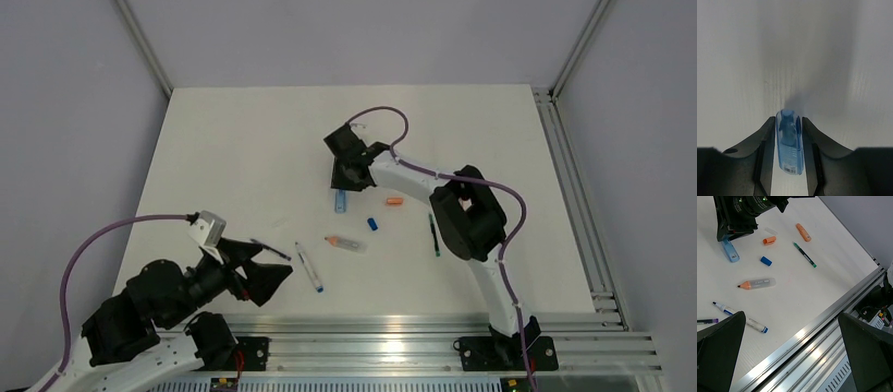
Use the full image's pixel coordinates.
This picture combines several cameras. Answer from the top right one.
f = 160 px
What distance is the light blue cap at pixel (789, 143) from the camera at (cm)? 14.7
